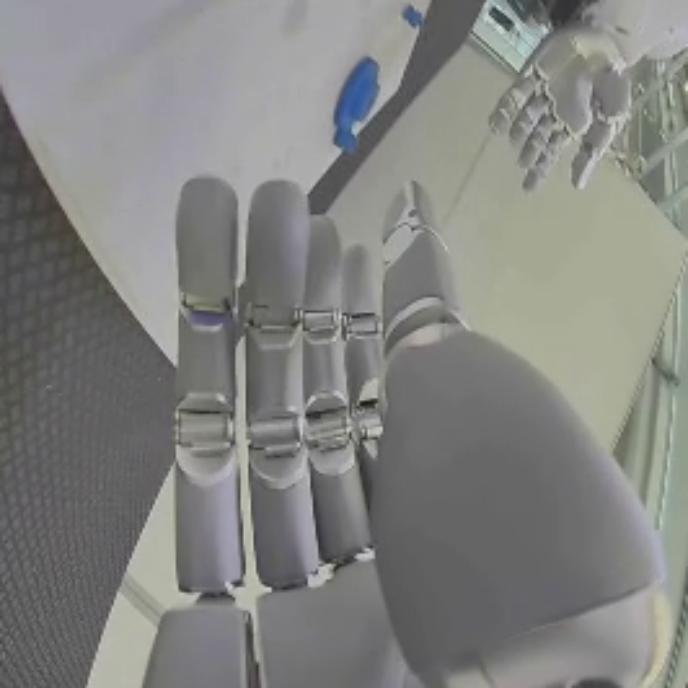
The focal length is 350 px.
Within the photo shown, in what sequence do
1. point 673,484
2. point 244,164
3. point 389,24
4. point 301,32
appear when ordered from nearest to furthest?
point 301,32, point 244,164, point 389,24, point 673,484

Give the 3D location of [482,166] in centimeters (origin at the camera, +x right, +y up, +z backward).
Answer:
(41.1, 44.7, -97.5)

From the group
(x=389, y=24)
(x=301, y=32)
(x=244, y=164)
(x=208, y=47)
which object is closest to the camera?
(x=208, y=47)

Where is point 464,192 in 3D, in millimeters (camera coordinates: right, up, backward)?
(350, 370, -976)

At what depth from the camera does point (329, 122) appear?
312 mm

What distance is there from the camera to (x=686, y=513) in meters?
1.16

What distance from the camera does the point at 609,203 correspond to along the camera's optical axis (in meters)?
0.92

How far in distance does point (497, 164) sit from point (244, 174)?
0.98 metres

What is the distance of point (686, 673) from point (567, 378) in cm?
141.7

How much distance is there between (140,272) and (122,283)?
12 mm

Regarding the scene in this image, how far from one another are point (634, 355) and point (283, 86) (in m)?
1.29

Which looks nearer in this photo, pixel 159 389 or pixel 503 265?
pixel 159 389

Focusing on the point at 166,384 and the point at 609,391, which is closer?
the point at 166,384

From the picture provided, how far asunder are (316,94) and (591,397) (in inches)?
44.20

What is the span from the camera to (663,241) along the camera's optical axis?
900mm

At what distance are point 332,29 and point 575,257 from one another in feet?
3.45

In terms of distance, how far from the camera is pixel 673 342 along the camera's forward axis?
149.4 cm

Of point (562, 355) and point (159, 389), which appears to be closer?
point (159, 389)

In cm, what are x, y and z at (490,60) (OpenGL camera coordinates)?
(44.0, 76.2, -94.4)

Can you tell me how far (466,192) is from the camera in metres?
0.98

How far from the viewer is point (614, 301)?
0.93 meters

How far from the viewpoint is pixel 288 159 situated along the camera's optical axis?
28.1 cm

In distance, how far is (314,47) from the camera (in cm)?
20.5
